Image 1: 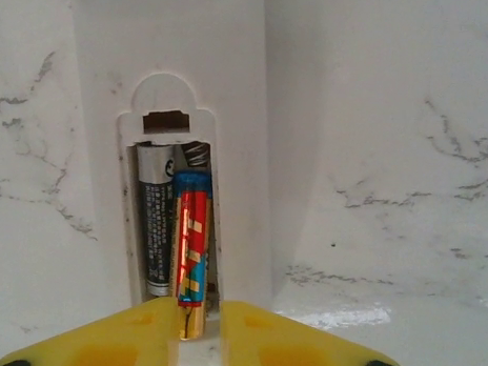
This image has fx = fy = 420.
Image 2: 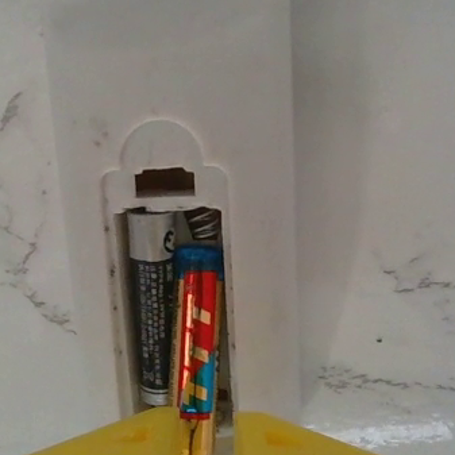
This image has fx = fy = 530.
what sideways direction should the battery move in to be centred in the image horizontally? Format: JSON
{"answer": "right"}
